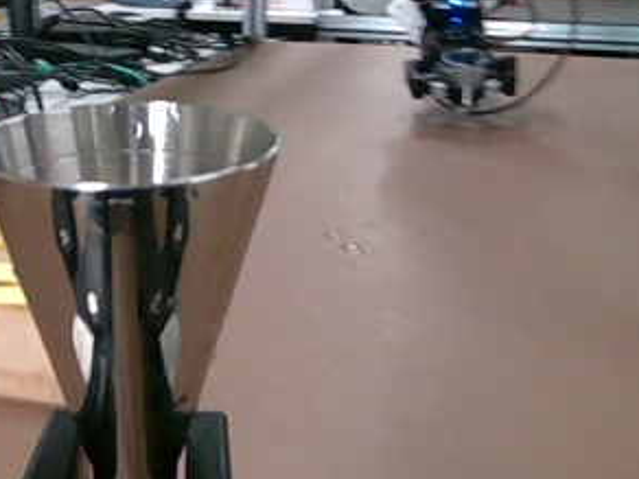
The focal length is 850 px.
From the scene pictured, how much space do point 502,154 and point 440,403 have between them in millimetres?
524

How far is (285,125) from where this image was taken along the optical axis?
1.017 m

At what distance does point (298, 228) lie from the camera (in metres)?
0.685

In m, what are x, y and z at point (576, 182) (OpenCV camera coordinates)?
(0.238, -0.056, 0.839)

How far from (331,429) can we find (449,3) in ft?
2.331

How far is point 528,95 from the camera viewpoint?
123.8 cm

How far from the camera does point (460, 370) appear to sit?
484mm

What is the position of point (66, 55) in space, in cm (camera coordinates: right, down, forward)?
(-41.6, -30.2, 133.6)

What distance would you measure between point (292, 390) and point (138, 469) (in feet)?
1.056

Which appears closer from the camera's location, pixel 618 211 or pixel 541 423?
pixel 541 423

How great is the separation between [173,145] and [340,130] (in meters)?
0.860

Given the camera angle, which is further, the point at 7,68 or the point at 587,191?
the point at 7,68

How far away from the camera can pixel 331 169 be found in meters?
0.847

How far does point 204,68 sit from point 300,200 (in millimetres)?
702

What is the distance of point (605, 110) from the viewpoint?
1.157 metres

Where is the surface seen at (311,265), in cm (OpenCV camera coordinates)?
(-0.7, 1.8, 61.2)

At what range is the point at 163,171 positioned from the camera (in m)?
0.149

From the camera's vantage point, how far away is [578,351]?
0.515 metres

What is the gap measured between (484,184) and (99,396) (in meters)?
0.720

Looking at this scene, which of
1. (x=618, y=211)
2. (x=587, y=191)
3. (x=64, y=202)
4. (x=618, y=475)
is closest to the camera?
(x=64, y=202)

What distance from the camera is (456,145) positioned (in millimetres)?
952

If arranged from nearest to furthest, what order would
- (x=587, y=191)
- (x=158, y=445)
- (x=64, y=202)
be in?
(x=64, y=202) < (x=158, y=445) < (x=587, y=191)

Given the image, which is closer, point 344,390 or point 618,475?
point 618,475
